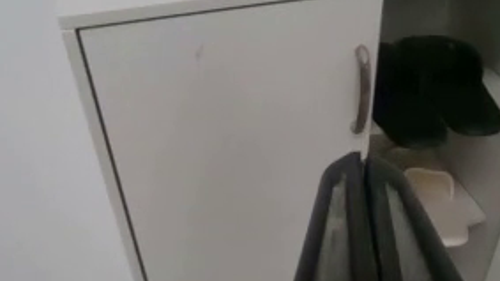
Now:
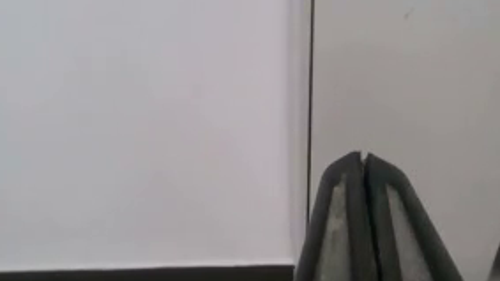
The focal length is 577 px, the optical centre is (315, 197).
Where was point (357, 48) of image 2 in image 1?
[149, 97]
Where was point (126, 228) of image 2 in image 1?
out of view
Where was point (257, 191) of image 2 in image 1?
[100, 246]
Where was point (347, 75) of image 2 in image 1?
[145, 126]
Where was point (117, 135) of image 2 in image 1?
out of view
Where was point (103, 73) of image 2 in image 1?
out of view
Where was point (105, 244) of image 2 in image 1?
out of view
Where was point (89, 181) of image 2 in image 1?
out of view
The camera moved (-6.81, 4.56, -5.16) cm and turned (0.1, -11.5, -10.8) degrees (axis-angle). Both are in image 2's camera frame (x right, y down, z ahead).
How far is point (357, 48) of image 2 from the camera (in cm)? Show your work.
Match in image 1: (149, 97)
Lens distortion: small
With the camera's turn undone = (149, 97) rotated by (-0.1, 11.5, 10.8) degrees = (289, 84)
Shift in x = 289 - 357 = -68 px
Pixels from centre = 289 - 315 = -26 px
Depth = (focal length * move right - pixels from centre * move ahead) / shift = (577 * (-6.81) - (-26) * (-5.16)) / (-68) = (-3929.37 - 134.16) / (-68) = -4063.53 / (-68) = 59.8 cm
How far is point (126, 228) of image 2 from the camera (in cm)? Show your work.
Match in image 1: out of view, so can't triangulate
Depth ≈ 118.0 cm
